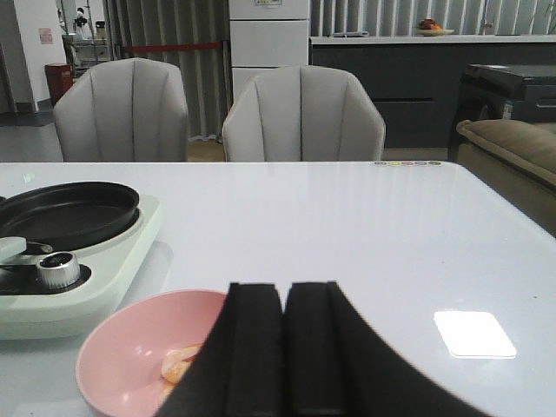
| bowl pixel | [131, 347] |
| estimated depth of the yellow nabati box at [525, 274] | no yellow nabati box visible |
